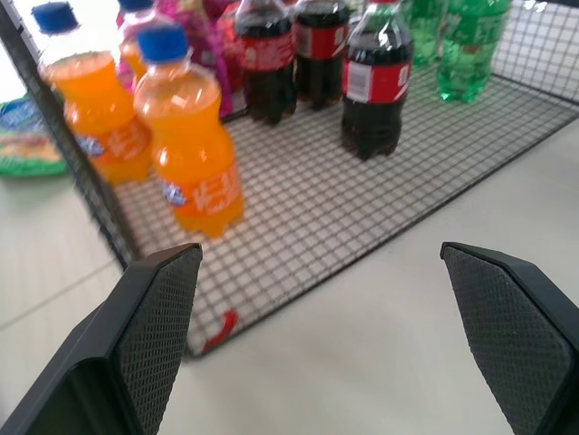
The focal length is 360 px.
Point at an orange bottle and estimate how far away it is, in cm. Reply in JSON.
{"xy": [177, 94], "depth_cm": 22.5}
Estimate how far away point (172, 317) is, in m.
0.082
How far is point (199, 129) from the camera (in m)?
0.239
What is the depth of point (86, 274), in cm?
29.0
